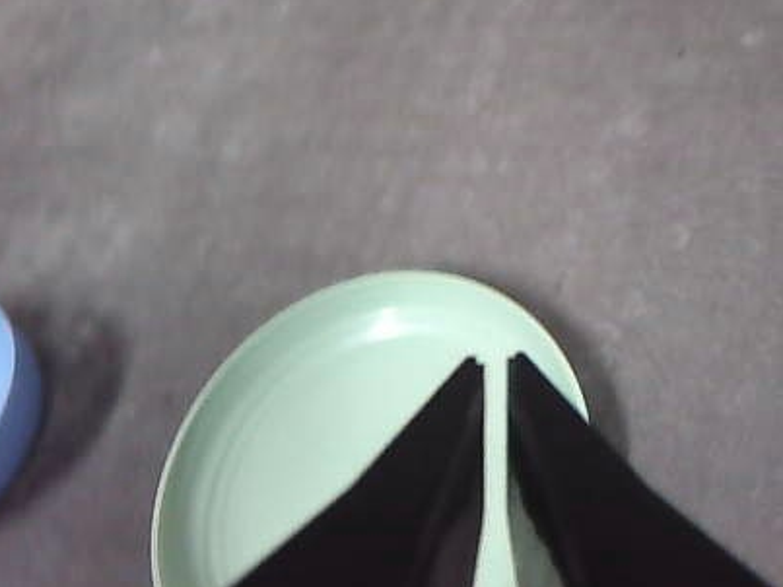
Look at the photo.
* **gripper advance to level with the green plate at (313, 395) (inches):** 10.2
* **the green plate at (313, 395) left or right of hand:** left
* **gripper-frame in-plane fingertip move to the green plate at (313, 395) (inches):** 3.5 to the left and 7.3 down
